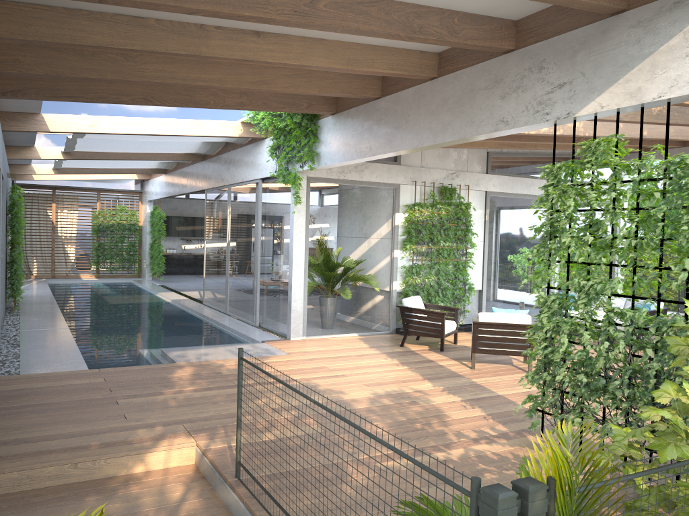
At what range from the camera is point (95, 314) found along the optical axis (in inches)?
492

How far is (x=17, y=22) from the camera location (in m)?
4.45

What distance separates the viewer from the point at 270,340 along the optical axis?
9547 millimetres

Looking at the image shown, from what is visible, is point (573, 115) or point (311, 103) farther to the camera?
point (311, 103)

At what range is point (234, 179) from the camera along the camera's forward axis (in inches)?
480

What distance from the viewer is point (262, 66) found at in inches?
258

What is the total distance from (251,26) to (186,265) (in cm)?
1904

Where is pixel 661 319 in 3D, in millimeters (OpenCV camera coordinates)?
(2175, 423, 4100)

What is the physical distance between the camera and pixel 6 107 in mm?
8371

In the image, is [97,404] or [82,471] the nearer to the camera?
[82,471]

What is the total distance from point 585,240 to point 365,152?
352cm

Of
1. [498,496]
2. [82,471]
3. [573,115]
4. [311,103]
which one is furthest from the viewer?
[311,103]

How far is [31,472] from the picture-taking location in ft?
14.0

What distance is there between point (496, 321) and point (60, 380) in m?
5.29

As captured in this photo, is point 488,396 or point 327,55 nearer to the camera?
point 327,55

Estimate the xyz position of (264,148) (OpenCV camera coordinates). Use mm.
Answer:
(-1430, -1962, 10705)

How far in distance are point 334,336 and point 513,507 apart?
8188mm

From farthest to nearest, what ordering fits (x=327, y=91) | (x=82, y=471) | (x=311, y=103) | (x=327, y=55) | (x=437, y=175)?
(x=437, y=175)
(x=311, y=103)
(x=327, y=91)
(x=327, y=55)
(x=82, y=471)

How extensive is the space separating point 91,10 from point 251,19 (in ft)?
4.65

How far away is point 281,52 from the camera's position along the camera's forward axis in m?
5.46

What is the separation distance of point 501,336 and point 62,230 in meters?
17.7

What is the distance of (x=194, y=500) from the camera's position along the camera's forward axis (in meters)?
4.18

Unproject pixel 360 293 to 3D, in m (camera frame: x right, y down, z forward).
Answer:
(0.28, 0.62, 10.28)
